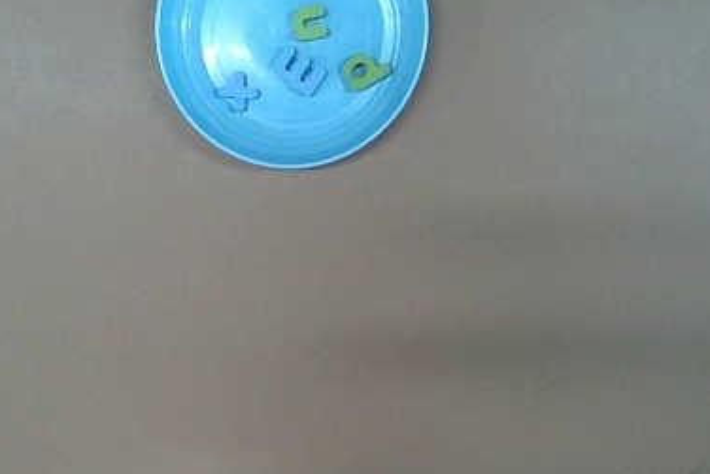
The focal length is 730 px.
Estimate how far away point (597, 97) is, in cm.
55.7
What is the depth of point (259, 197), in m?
0.585
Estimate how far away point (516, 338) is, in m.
0.600
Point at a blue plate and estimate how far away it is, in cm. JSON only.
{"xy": [293, 6], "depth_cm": 54.9}
